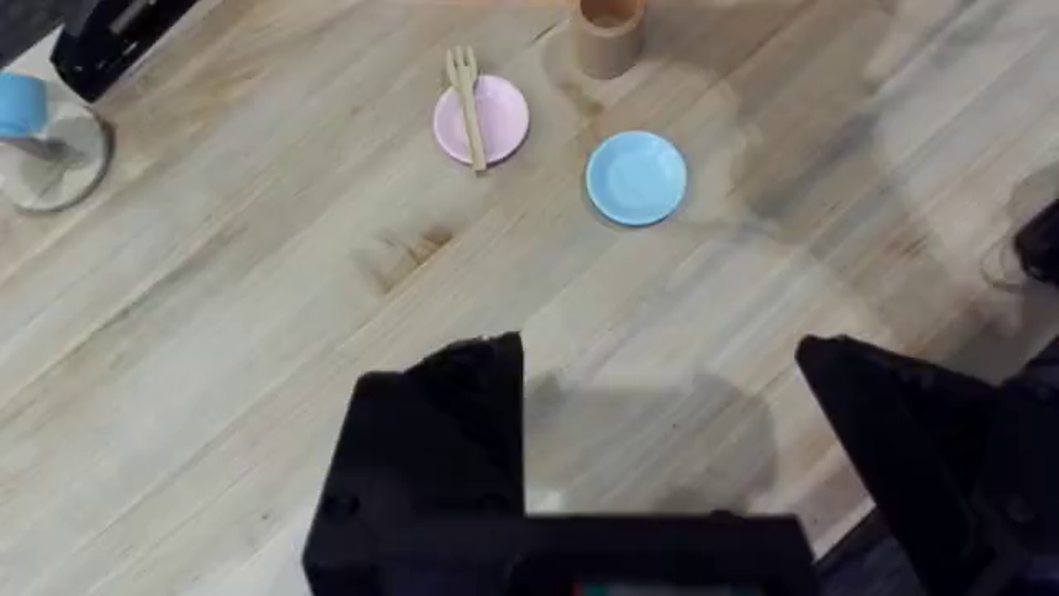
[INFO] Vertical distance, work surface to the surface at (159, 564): 0.0 cm
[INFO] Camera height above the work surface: 46.4 cm
